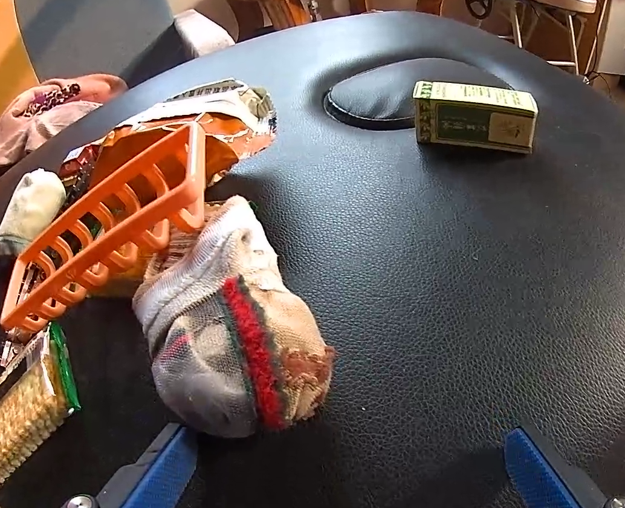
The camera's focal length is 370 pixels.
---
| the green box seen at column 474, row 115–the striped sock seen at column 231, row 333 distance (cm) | 17.7 |
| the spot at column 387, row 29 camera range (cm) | 38.7 |
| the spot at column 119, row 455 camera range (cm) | 12.2 |
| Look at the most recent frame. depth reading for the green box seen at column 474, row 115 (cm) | 18.9 |
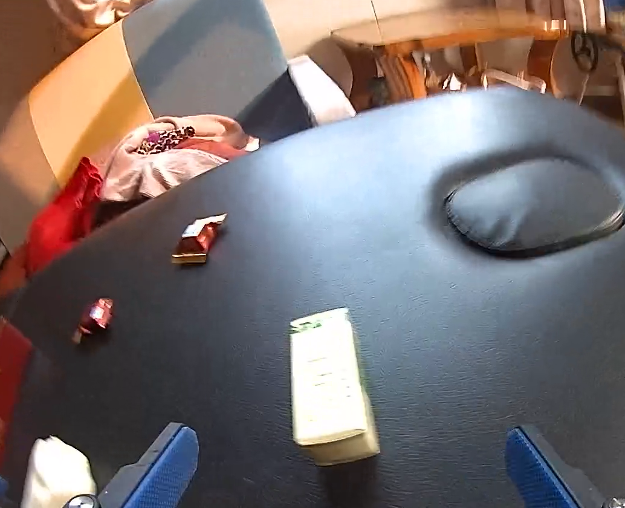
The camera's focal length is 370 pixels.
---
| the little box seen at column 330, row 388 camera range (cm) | 15.7 |
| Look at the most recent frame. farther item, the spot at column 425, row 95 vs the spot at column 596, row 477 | spot at column 425, row 95 |
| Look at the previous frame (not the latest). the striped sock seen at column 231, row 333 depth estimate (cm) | 9.7 |
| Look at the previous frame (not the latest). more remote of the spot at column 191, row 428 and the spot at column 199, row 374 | spot at column 191, row 428 |
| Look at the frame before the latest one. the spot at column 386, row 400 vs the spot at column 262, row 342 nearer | spot at column 262, row 342 |
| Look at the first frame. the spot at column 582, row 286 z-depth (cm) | 13.4 |
